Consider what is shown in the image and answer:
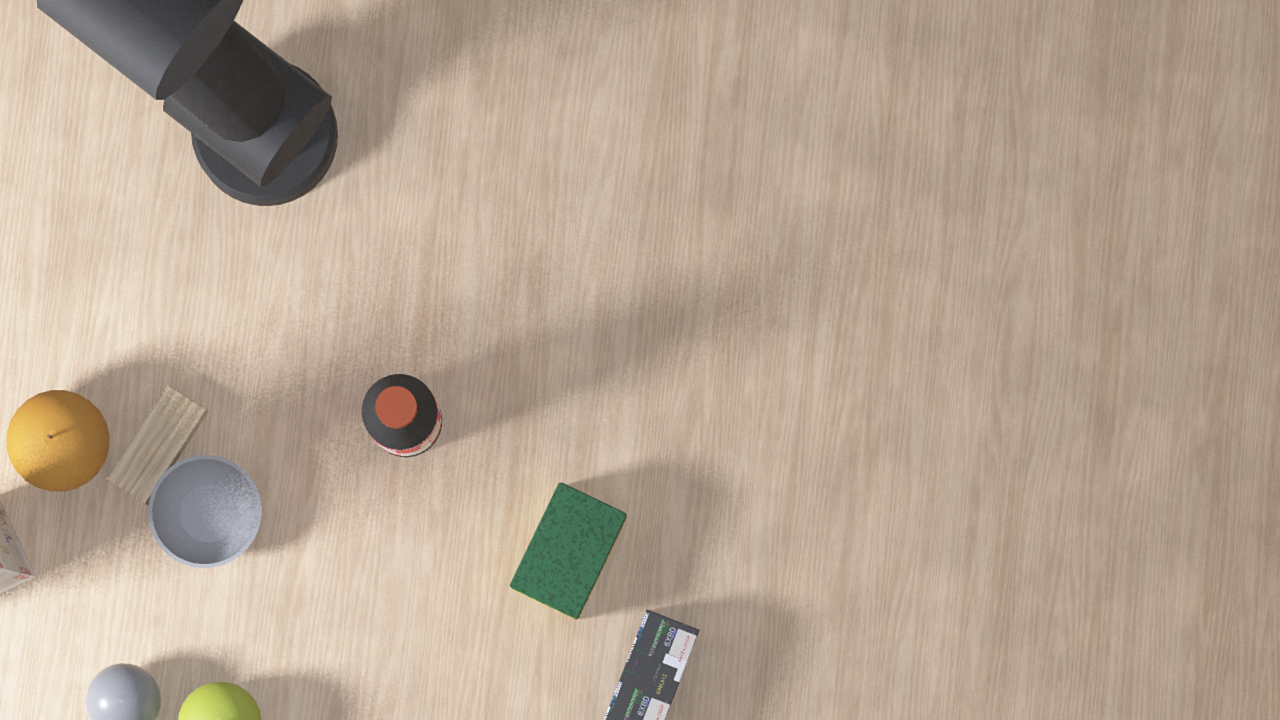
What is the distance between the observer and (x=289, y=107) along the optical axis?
8.447 ft

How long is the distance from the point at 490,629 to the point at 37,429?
375mm

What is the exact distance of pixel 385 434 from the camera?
263.6cm

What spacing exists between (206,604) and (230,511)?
0.240ft

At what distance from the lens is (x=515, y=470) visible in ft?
8.98

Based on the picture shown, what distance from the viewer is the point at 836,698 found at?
272.3cm

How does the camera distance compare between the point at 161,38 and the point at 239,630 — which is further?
the point at 239,630

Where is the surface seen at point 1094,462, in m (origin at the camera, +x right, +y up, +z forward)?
(0.350, -0.079, 2.742)

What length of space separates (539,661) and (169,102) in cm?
51.2

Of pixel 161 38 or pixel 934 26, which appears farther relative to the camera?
pixel 934 26

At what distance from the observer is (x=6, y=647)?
8.929 feet

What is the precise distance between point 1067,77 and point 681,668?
0.55 metres

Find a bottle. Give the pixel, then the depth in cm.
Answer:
(402, 415), 261.0 cm

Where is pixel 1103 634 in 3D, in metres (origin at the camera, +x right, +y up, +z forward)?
(0.355, -0.210, 2.729)

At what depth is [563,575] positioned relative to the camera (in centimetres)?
268.9

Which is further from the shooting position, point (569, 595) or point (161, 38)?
point (569, 595)

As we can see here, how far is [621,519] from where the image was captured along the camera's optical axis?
8.838 feet

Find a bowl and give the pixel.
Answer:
(204, 511)

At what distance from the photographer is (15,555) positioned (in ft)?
8.76
